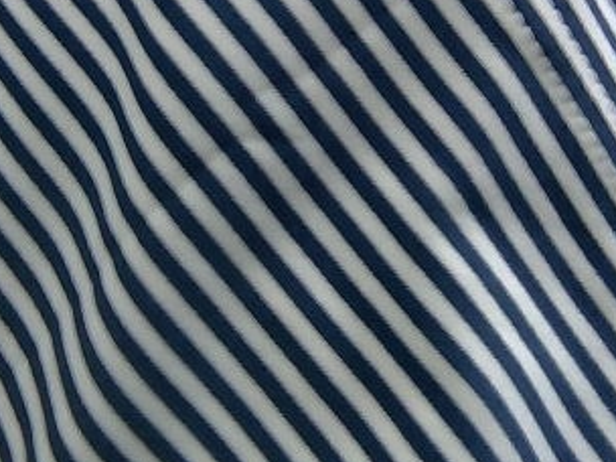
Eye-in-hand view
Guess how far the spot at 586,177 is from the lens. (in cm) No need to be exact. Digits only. 16
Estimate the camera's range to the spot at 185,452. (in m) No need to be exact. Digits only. 0.16
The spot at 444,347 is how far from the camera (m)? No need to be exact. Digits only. 0.16
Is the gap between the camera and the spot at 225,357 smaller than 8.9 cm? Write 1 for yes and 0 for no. 0
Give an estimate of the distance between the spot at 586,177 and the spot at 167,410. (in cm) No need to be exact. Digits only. 8
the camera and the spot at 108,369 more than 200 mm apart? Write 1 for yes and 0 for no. 0
